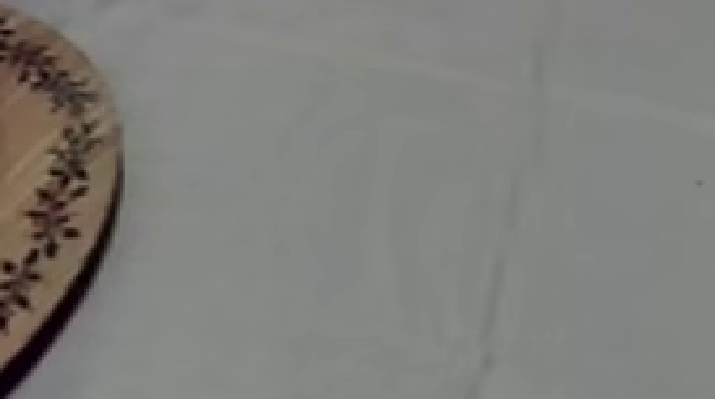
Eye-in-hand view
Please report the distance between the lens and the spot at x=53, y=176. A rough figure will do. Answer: About 38 centimeters.
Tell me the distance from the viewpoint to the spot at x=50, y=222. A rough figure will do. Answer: I'd say 36 centimeters.
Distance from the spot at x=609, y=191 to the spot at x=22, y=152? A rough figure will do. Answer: The distance is about 24 centimeters.
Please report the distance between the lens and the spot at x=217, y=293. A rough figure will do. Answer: Looks like 36 centimeters.
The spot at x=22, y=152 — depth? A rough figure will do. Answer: Looks like 40 centimeters.
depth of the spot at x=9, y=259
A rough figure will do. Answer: About 35 centimeters from the camera.
